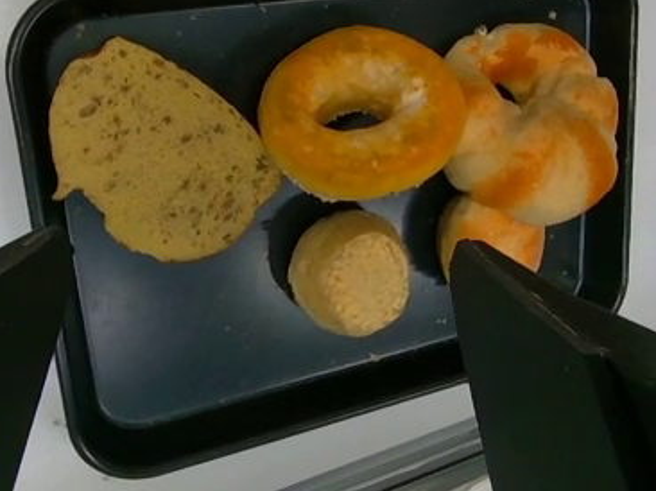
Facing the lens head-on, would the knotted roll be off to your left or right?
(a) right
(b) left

b

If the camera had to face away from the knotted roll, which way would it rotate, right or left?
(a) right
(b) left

b

